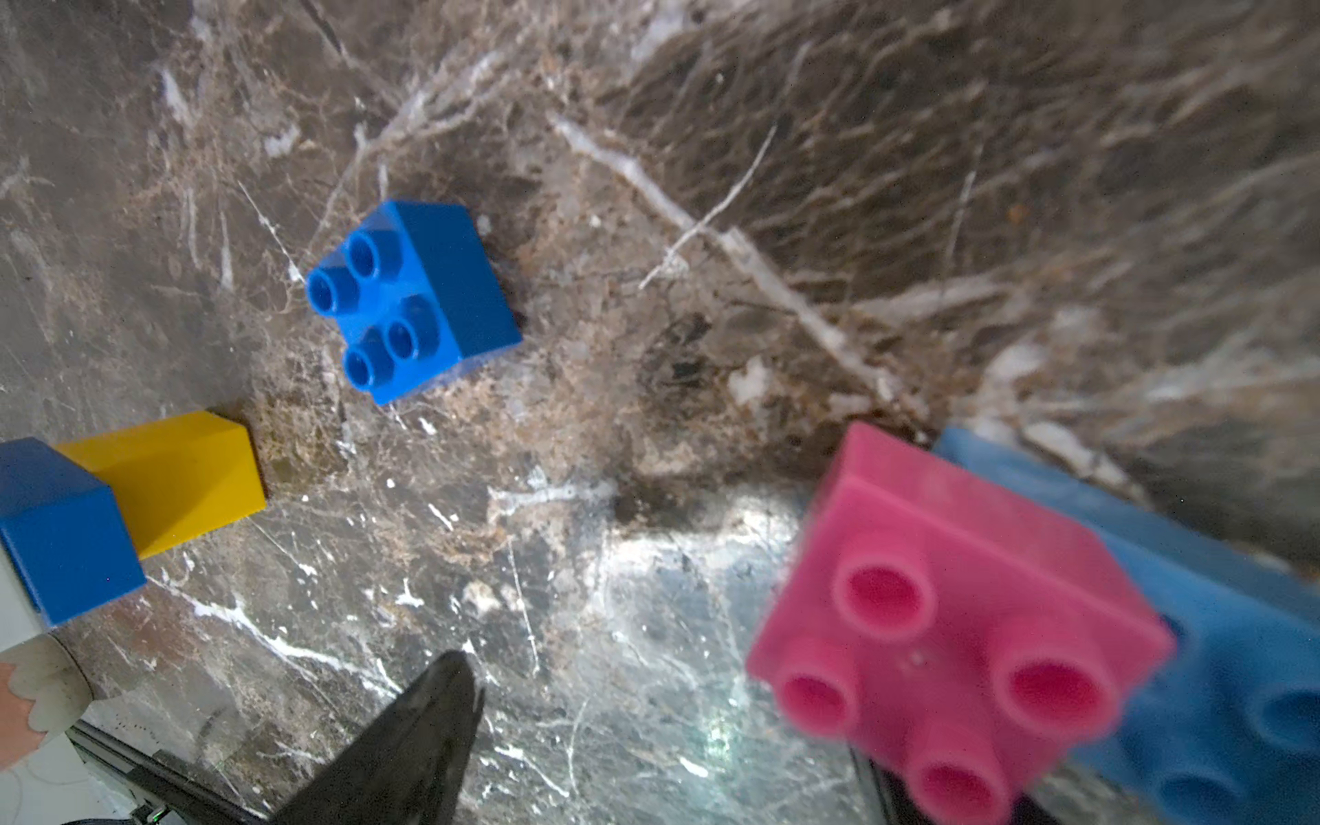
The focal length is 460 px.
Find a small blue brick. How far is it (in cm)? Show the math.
Position in the image: (405, 287)
Opposite edges: (340, 329), (486, 257)
Span in pixels = sqrt((486 - 340)^2 + (329 - 257)^2) = 163 px
True span ≈ 3.6 cm
Depth = focal length * true span / span in pixels = 460 * 3.6 / 163 = 10.2 cm
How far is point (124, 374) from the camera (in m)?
0.199
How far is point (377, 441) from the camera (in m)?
0.143
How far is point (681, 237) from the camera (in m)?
0.088
